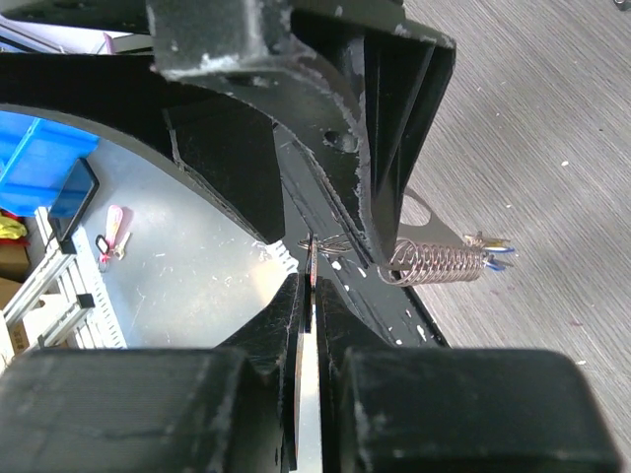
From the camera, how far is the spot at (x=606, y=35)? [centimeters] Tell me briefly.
Close to 34.9 cm.
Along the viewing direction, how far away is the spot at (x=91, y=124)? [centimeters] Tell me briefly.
It's roughly 10.5 cm from the lens.
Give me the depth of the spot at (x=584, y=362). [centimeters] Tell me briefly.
The depth is 34.9 cm.
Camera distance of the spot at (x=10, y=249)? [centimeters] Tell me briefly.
The spot at (x=10, y=249) sits about 220.6 cm away.
